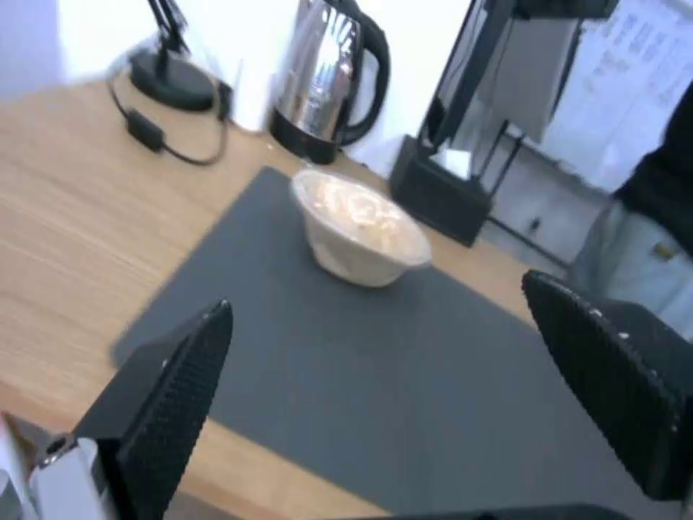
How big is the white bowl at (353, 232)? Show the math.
True size ≈ 16.6 cm
Edges: (295, 199), (415, 267)
Size in pixels = sqrt((415 - 295)^2 + (267 - 199)^2) = 138 px
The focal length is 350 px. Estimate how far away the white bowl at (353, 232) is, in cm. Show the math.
Depth = focal length * true size / size in pixels = 350 * 16.6 / 138 = 42.1 cm
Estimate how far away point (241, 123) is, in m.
0.645
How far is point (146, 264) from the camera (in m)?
0.336
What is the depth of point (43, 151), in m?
0.369
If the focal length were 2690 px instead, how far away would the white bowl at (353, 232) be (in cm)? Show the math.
Depth = focal length * true size / size in pixels = 2690 * 16.6 / 138 = 323.6 cm
